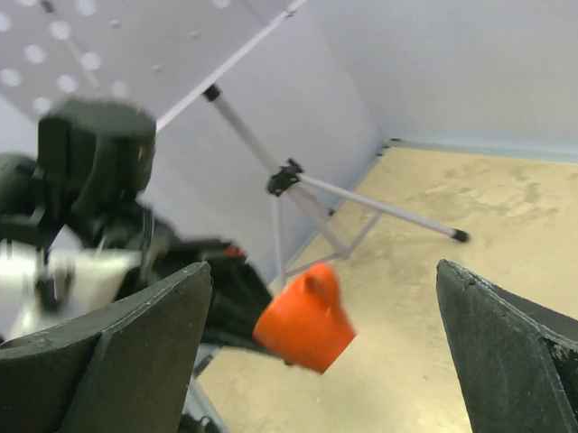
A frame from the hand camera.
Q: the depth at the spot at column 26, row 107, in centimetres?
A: 51.4
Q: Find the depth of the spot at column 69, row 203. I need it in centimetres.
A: 30.2
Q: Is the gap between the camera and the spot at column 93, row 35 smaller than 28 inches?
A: yes
